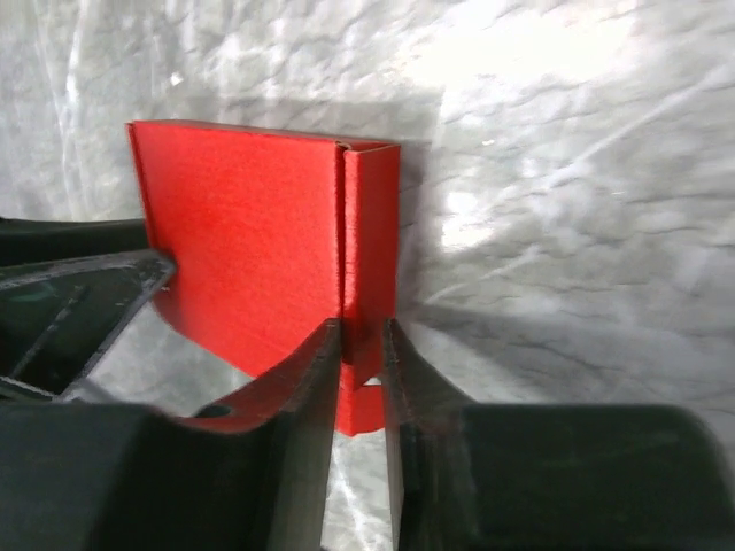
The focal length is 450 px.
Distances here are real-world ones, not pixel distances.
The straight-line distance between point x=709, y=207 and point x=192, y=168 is 16.3 centimetres.
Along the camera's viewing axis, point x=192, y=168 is 17.2 centimetres out.
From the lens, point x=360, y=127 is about 14.9 centimetres away.
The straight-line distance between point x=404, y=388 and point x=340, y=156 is 6.9 centimetres.
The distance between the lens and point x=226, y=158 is 15.7 centimetres.
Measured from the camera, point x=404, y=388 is 8.7 centimetres away.
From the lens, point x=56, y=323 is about 19.2 centimetres away.
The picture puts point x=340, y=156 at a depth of 12.7 centimetres.
